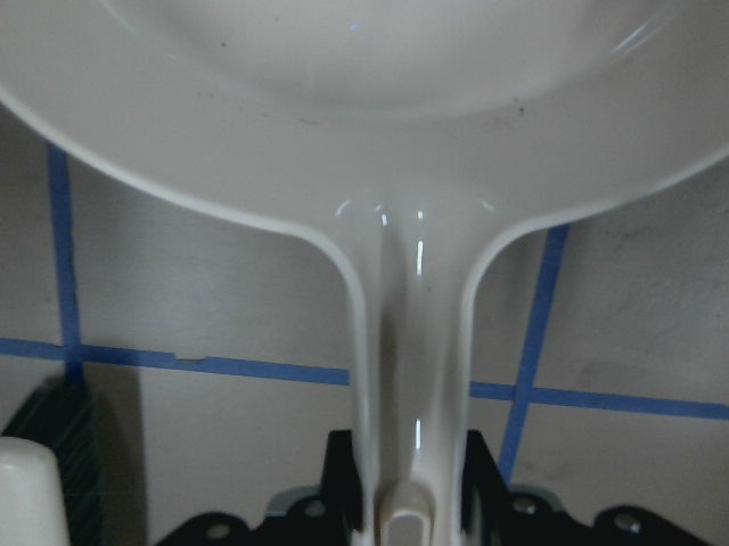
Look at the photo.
Question: distance camera point (457, 507)
Tell me briefly.
Answer: Looks like 14.6cm.

Question: So how far away from us is point (539, 331) in this picture? Answer in a sentence.
Answer: The camera is 27.9cm from point (539, 331).

Question: How far away from the viewer does point (367, 127) sit? Answer in a sentence.
Answer: It's roughly 17.0cm from the lens.

Question: Say the depth of point (490, 67). Answer in a sentence.
Answer: Its depth is about 17.2cm.

Question: Now determine: point (639, 137) or point (671, 241), which is farther from the camera? Answer in a sentence.
Answer: It would be point (671, 241).

Question: What depth does the camera see point (654, 185) at? Tell me briefly.
Answer: Approximately 12.6cm.

